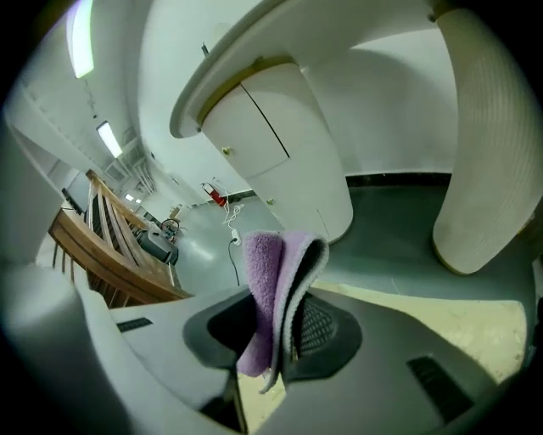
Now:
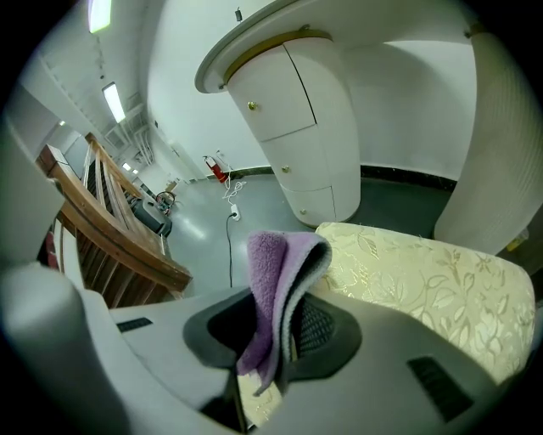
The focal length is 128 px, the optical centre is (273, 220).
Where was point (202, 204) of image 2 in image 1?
[205, 230]
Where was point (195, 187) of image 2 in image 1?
[198, 211]
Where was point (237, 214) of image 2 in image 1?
[237, 239]
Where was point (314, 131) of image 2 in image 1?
[289, 164]
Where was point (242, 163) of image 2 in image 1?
[237, 187]
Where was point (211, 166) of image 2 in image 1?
[209, 193]
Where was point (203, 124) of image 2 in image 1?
[196, 154]
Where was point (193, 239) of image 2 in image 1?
[200, 266]
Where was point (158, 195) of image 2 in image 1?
[162, 223]
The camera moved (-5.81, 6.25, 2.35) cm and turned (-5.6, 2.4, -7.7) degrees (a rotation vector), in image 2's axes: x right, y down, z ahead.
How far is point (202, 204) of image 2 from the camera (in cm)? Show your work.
Same point in image 1: (205, 230)
Lens distortion: too large to triangulate
Estimated depth ≈ 169.7 cm
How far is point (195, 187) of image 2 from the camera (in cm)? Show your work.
Same point in image 1: (198, 211)
Lens distortion: too large to triangulate
Estimated depth ≈ 266.9 cm
